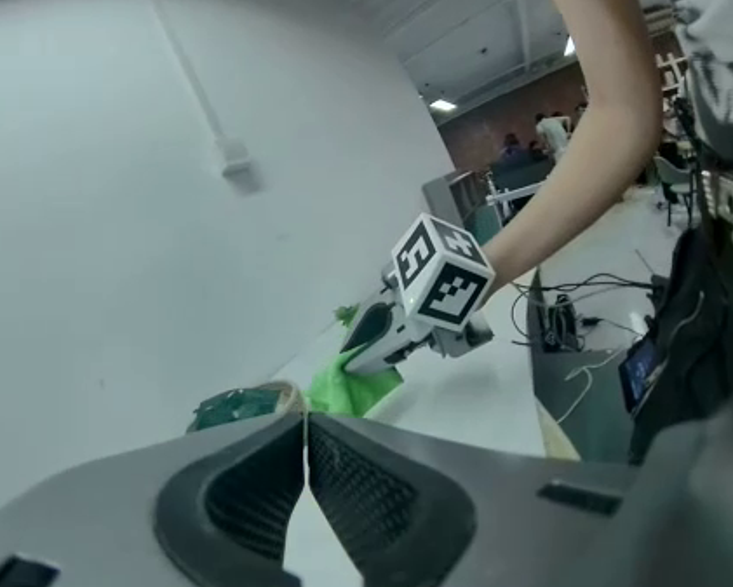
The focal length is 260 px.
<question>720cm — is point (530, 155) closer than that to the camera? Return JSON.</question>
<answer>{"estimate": true}</answer>
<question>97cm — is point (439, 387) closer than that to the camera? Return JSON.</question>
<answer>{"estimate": true}</answer>
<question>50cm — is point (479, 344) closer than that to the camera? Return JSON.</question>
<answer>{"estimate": true}</answer>
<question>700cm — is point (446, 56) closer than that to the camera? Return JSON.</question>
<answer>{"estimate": true}</answer>
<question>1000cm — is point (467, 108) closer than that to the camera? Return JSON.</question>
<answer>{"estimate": true}</answer>
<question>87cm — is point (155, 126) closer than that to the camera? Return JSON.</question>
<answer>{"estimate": true}</answer>
